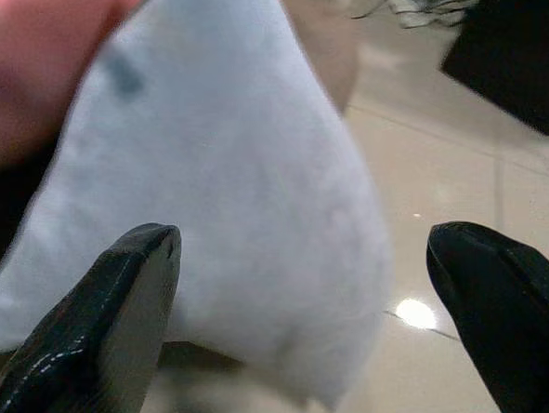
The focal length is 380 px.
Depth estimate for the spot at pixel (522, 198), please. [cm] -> roughly 90.7 centimeters
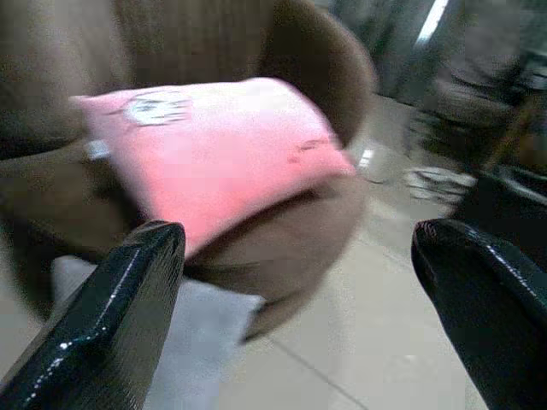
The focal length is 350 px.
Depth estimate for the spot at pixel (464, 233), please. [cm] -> roughly 7.9 centimeters
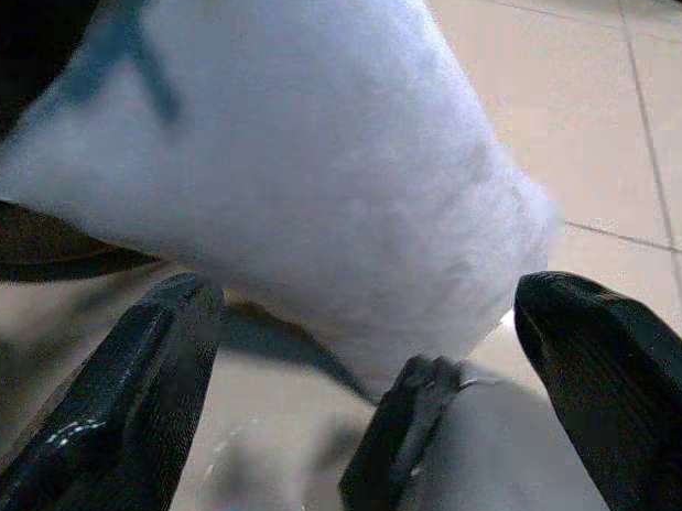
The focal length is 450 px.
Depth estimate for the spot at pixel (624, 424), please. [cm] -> roughly 6.9 centimeters
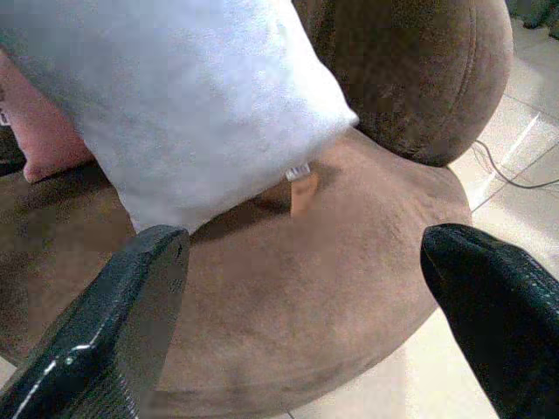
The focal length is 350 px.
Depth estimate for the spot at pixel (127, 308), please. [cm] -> roughly 6.3 centimeters
